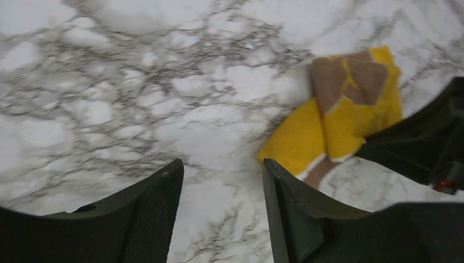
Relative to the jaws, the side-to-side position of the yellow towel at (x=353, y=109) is 14.4 centimeters to the right.
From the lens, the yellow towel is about 26.9 centimeters away.
